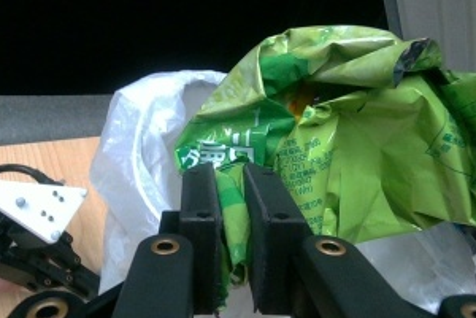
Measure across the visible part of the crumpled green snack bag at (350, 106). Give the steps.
Real span ≈ 7.2 cm
Endpoints: (335, 26), (375, 239)
Span in pixels = √((375 - 335)² + (239 - 26)²) = 217 px
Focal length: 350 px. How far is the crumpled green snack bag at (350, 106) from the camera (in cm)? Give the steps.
Depth = focal length · real span / span in pixels = 350 · 7.2 / 217 = 11.6 cm
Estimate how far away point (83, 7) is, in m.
1.114
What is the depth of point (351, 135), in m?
0.115
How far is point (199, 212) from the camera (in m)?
0.080
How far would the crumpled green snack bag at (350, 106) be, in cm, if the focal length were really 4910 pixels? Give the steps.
Depth = focal length · real span / span in pixels = 4910 · 7.2 / 217 = 162.9 cm
